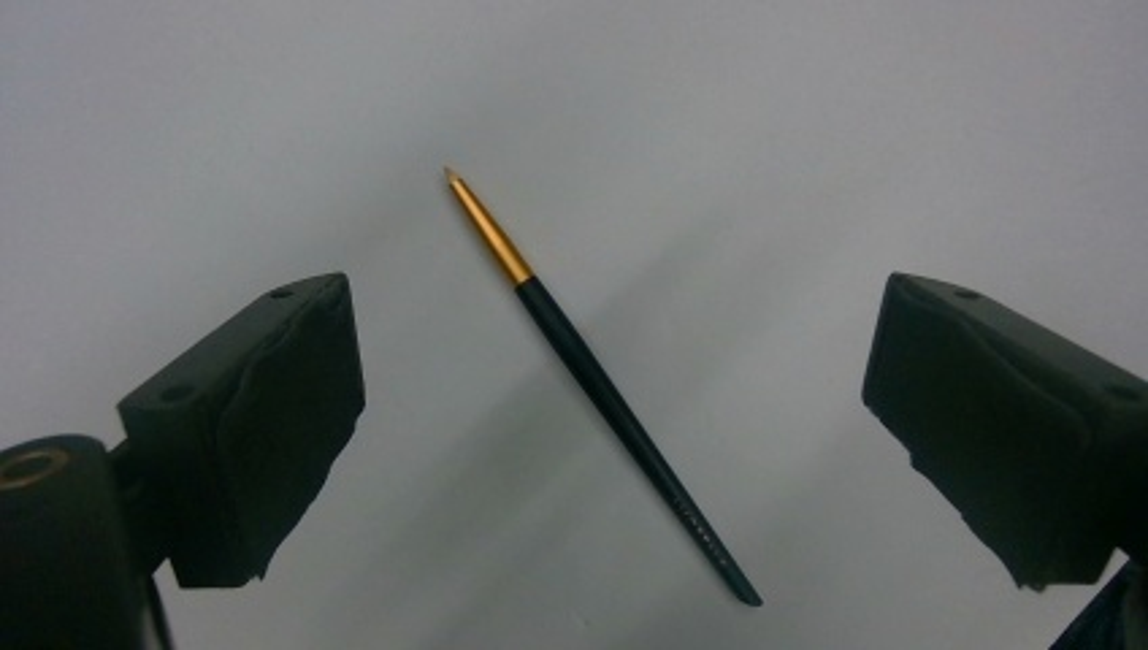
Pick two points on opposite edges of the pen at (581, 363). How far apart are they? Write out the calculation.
Actual size ≈ 15.0 cm
Edges: (444, 171), (754, 605)
Apparent size = √((754 − 444)² + (605 − 171)²) = 533 px
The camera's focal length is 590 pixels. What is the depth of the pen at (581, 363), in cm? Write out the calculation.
Distance from the camera = focal length × actual size ÷ apparent size = 590 × 15.0 ÷ 533 = 16.6 cm
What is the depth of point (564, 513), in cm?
16.2
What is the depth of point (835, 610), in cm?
16.3
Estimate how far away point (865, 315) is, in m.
0.174
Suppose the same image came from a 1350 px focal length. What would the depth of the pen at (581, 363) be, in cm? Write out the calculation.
Distance from the camera = focal length × actual size ÷ apparent size = 1350 × 15.0 ÷ 533 = 38.0 cm
